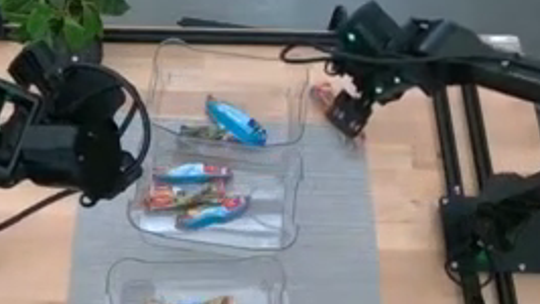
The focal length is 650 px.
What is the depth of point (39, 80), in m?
0.678
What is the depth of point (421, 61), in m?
0.792
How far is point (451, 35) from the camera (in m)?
0.788
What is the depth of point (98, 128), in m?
0.559
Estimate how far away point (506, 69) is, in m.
0.736
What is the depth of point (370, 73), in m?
0.914
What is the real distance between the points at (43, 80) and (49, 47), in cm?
3.5
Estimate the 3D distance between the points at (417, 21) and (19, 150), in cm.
56.5
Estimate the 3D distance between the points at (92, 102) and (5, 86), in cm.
9.3
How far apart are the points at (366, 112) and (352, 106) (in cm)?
3.1
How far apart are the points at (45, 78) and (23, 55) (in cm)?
3.3
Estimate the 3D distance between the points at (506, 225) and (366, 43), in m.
0.334
